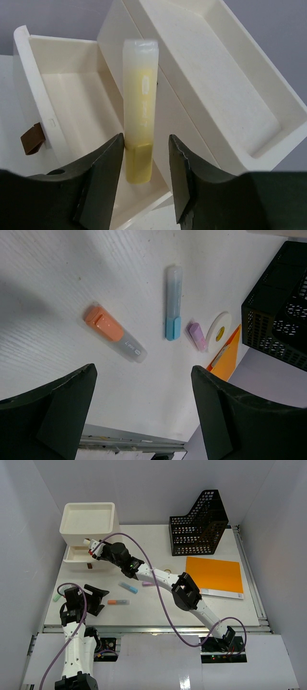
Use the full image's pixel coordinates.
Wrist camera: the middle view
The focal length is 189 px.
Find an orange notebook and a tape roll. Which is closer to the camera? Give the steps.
Orange notebook: pixel (225, 357), depth ≈ 61.6 cm
Tape roll: pixel (218, 328), depth ≈ 45.2 cm
Compare the depths: 45.2 < 61.6
Answer: tape roll
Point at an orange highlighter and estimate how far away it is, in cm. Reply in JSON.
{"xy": [112, 333], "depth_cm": 20.8}
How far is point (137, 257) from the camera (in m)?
0.208
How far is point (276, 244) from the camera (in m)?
0.508
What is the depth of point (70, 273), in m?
0.164
